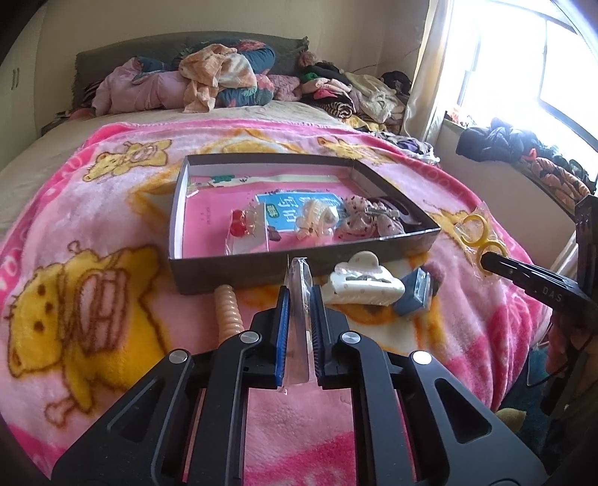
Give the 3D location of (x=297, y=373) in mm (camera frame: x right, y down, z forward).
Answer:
(0, 62, 92)

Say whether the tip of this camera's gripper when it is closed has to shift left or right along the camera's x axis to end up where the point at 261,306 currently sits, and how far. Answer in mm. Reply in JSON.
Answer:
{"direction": "left", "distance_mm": 29}

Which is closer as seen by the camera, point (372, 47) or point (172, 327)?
point (172, 327)

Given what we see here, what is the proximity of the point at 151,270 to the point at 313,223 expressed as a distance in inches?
6.31

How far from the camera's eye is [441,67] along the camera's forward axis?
1.176 m

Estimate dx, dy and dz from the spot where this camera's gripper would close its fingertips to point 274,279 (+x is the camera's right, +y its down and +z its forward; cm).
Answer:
(-2.0, 0.0, 6.0)

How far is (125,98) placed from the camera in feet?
2.720

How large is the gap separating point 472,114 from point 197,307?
8.608ft

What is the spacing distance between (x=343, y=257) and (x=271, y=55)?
4.818 feet

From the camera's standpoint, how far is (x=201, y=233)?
0.229 m

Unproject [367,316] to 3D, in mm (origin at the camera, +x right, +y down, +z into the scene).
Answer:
(61, 69, 188)

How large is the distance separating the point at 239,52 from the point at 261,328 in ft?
4.968

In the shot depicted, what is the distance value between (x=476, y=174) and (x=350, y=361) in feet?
6.033

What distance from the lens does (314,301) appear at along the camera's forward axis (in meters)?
0.104

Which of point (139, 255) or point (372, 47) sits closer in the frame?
point (139, 255)

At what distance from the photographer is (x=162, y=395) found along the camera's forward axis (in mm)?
46

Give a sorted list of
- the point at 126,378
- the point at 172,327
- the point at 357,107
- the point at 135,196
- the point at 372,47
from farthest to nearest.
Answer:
the point at 372,47, the point at 357,107, the point at 135,196, the point at 172,327, the point at 126,378

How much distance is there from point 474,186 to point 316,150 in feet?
4.812

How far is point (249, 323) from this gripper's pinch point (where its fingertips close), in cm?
5.8

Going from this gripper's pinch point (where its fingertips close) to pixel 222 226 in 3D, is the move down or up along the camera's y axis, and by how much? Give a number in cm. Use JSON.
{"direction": "up", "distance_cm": 4.7}

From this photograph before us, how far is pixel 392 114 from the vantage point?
1.564m

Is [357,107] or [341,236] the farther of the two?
[357,107]

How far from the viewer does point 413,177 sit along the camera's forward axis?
1.739 ft

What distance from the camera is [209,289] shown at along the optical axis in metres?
0.172

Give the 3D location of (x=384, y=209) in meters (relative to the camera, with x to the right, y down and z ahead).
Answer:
(0.108, -0.036, 0.276)

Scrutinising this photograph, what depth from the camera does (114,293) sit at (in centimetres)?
13.9

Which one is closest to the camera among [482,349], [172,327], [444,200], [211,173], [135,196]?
[172,327]
